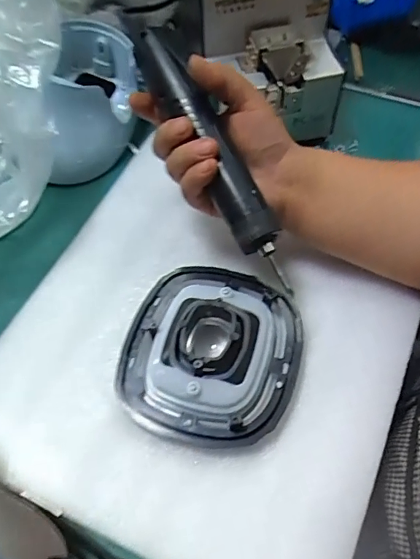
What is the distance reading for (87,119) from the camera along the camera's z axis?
1.548 feet

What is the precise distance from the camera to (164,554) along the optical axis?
301mm

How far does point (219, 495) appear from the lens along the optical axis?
1.044 ft

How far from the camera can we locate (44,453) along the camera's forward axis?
33.5 cm

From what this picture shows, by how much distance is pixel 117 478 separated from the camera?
1.081 ft

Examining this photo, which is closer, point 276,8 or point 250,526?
point 250,526

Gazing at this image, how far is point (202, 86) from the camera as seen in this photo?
35.5cm

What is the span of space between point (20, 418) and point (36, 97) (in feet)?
0.892

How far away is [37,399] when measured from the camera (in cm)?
36.0

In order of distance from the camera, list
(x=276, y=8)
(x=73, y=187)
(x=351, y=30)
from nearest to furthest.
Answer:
1. (x=276, y=8)
2. (x=73, y=187)
3. (x=351, y=30)

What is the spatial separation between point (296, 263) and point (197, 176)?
118mm

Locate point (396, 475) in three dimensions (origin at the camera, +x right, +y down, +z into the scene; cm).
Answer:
(14.6, 15.4, 36.5)

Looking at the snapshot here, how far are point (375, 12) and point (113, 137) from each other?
35.8cm

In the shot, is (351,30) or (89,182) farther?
(351,30)

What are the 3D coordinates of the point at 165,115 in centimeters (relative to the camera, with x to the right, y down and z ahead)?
(-3.5, -12.9, 37.9)

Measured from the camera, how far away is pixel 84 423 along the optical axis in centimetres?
35.1

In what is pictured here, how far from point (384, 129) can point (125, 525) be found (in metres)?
0.451

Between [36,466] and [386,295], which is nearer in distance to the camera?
[36,466]

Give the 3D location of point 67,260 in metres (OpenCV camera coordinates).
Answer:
(-0.126, -0.016, 0.419)

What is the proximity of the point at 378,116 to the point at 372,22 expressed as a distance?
173mm

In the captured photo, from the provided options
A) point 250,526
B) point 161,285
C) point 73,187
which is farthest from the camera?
point 73,187

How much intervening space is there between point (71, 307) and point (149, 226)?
0.105m

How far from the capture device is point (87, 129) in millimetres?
478
